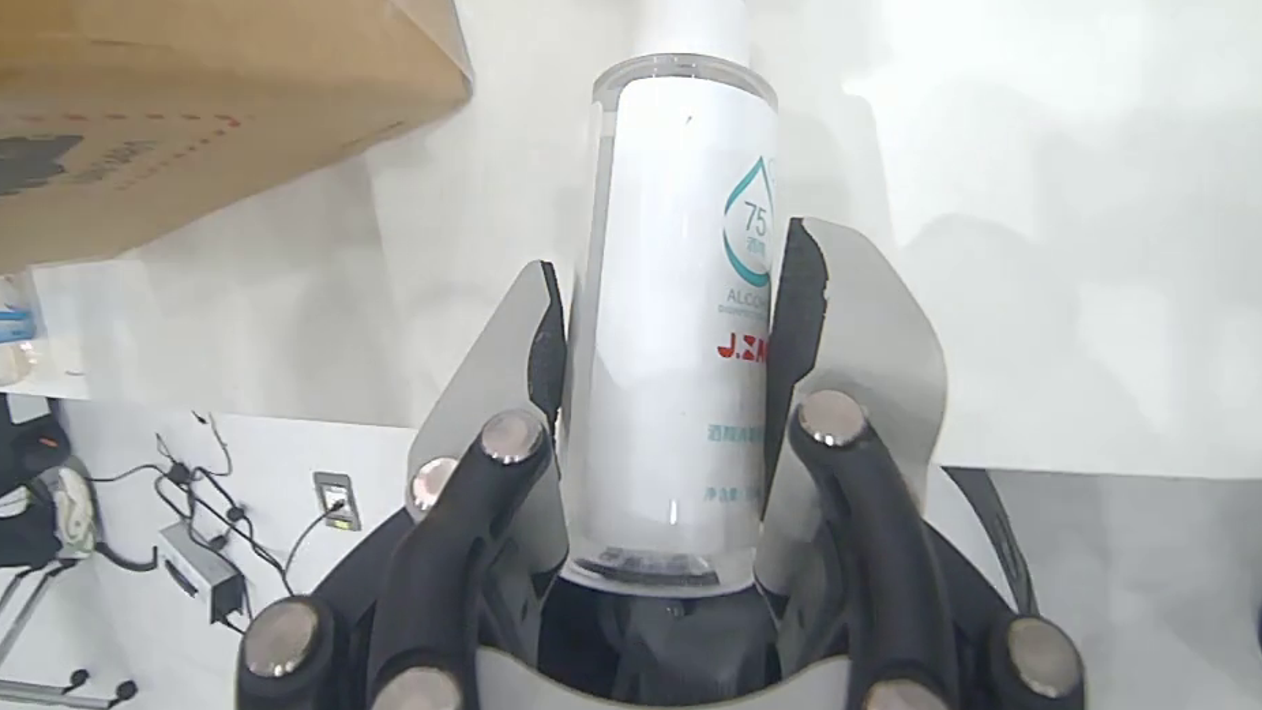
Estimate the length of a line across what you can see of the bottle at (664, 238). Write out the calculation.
Actual size ≈ 3.3 cm
Endpoints: (589, 235), (773, 243)
Size in pixels = sqrt((773 - 589)^2 + (243 - 235)^2) = 184 px
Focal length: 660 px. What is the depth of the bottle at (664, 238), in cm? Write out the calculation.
Distance from the camera = focal length * actual size / size in pixels = 660 * 3.3 / 184 = 11.8 cm
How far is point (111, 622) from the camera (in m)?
1.91
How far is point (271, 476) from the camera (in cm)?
141.1
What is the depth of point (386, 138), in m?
0.23
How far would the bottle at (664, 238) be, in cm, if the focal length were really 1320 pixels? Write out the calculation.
Distance from the camera = focal length * actual size / size in pixels = 1320 * 3.3 / 184 = 23.7 cm
